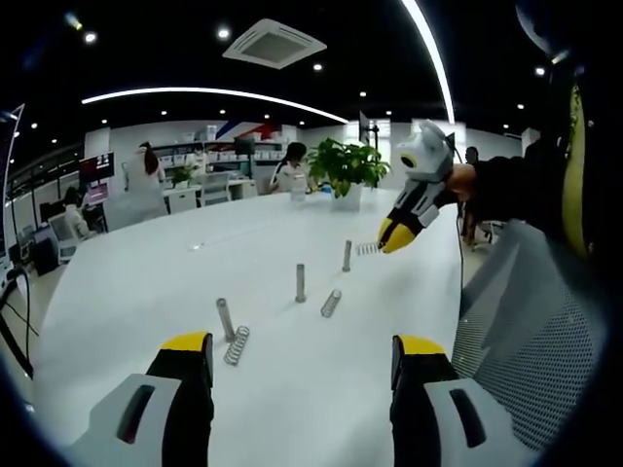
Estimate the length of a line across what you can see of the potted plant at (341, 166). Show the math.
Physical size: about 27.1 cm
Edges: (317, 147), (364, 185)
Size in the image = sqrt((364 - 317)^2 + (185 - 147)^2) = 60 px
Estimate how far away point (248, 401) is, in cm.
14.4
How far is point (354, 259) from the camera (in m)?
0.438
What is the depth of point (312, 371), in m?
0.183
